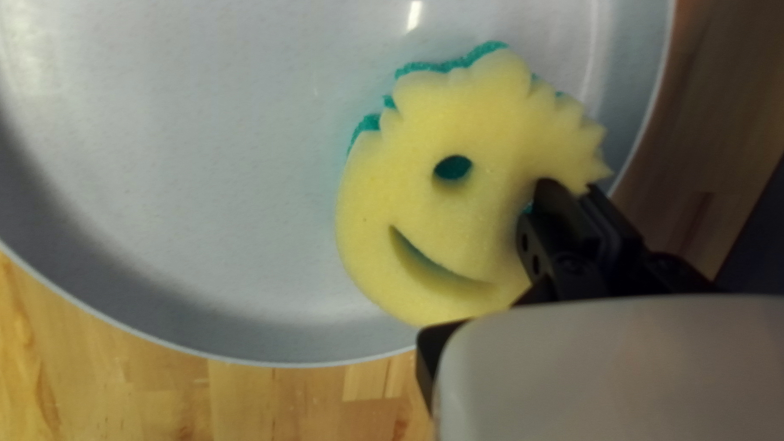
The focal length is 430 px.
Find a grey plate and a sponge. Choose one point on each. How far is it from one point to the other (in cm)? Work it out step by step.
Grey plate: at (183, 153), depth: about 16.4 cm
Sponge: at (397, 195), depth: about 14.8 cm
Offset across the image: about 8.3 cm
Depth offset = 16.4 - 14.8 = 1.6 cm
Total distance = sqrt(offset across the image^2 + depth offset^2) = sqrt(8.3^2 + 1.6^2) = 8.5 cm
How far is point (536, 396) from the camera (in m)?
0.065
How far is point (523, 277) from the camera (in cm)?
16.2
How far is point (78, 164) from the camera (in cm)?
15.9
